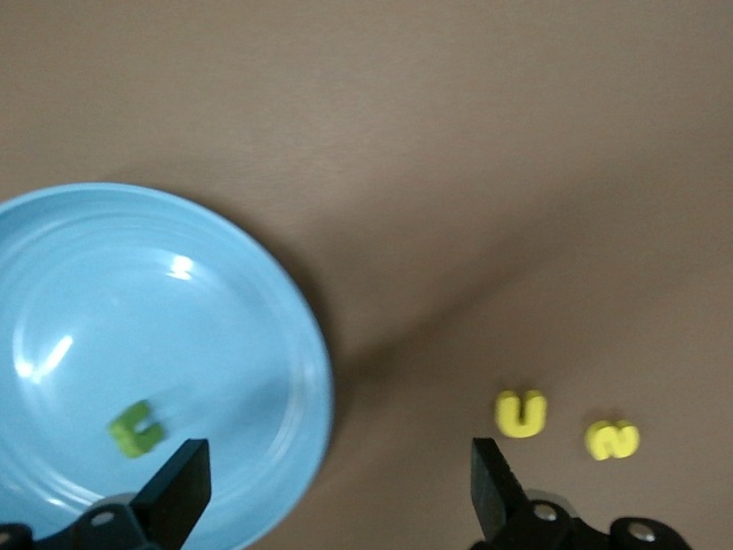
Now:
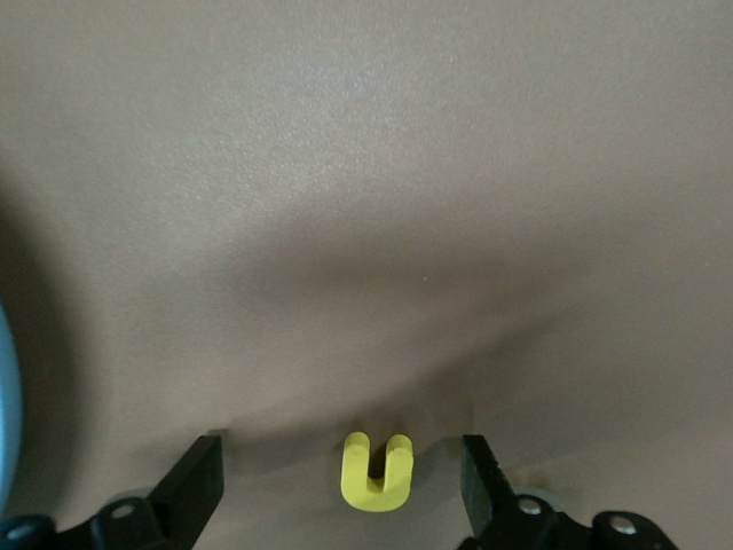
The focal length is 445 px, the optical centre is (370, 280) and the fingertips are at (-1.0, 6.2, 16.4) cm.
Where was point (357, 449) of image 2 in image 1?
[511, 400]
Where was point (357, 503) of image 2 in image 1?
[511, 433]
